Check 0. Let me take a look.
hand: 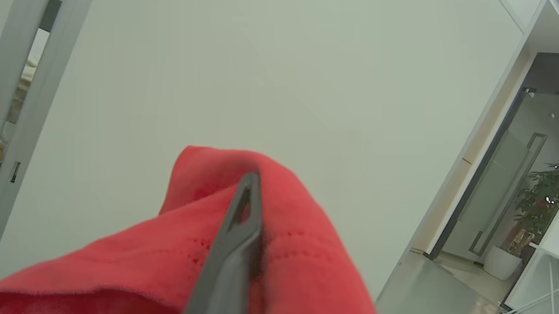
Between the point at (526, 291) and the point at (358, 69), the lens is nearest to the point at (358, 69).
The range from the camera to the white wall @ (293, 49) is 0.632 metres.
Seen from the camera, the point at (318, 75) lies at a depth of 0.677 metres.
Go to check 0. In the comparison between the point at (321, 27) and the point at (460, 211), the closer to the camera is the point at (321, 27).
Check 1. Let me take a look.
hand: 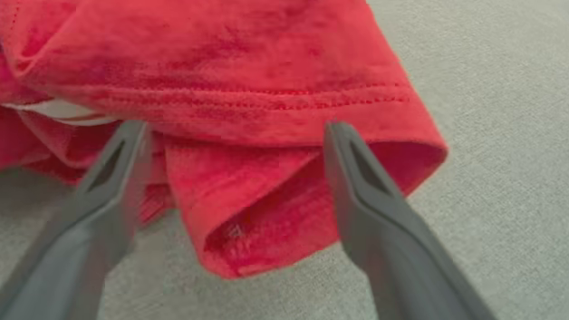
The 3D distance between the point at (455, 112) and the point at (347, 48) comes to 0.240 metres.
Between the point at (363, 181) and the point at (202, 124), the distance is 0.062 metres.
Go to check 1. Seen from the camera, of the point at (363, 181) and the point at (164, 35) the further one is the point at (164, 35).
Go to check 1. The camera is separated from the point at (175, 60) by 0.131 metres.
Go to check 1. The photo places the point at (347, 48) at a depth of 0.144 metres.
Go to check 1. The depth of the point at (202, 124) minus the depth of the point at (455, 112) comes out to -0.221 metres.
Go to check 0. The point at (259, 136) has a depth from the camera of 0.656 metres.
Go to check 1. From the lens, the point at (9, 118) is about 0.158 metres away.
